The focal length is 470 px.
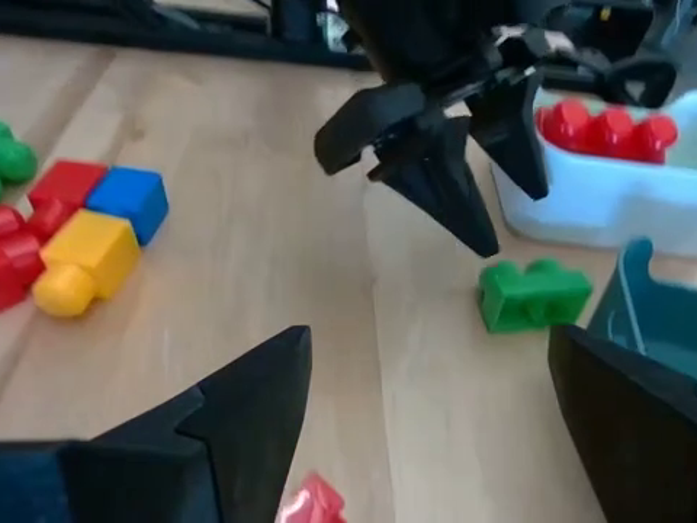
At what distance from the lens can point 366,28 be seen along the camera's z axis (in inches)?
9.22

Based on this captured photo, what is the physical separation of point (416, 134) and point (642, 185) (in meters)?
0.18

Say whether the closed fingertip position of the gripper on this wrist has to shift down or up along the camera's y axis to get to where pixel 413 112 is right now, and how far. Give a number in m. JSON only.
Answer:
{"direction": "up", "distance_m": 0.086}

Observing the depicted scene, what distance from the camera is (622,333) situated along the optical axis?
215 mm

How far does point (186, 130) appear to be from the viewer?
1.319ft

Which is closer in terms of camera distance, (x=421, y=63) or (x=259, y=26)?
(x=421, y=63)

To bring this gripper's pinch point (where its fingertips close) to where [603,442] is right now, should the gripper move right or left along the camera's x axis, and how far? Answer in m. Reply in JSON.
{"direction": "right", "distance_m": 0.026}

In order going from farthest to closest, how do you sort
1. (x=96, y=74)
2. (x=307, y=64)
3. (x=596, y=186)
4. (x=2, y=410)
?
(x=307, y=64) > (x=96, y=74) > (x=596, y=186) > (x=2, y=410)

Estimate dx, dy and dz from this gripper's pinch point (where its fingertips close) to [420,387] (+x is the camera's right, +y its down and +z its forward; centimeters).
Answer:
(2.2, 5.1, 15.3)

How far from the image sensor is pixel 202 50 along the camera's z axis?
0.49 m

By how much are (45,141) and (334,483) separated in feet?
1.08

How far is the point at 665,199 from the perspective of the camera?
0.31 metres

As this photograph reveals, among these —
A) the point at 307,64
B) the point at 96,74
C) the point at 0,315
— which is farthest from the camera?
the point at 307,64

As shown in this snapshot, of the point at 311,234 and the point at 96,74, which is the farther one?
the point at 96,74

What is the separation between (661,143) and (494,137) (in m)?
0.13

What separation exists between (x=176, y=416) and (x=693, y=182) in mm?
351

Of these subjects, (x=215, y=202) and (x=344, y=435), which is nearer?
(x=344, y=435)

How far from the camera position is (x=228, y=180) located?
36.3 cm

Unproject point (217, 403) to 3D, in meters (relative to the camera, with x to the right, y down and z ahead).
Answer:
(-0.019, 0.021, 0.071)

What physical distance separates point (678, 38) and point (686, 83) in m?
0.64

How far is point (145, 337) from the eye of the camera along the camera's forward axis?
10.51 inches

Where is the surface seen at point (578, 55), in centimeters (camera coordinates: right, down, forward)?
(28.6, -25.5, 56.4)

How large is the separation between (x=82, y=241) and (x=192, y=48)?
0.30 metres

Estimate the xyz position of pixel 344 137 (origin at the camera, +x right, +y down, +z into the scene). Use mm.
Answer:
(-1, -57, 216)

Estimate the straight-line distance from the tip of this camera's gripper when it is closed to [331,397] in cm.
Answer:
15.6

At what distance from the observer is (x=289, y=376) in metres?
0.09

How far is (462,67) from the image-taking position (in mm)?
239
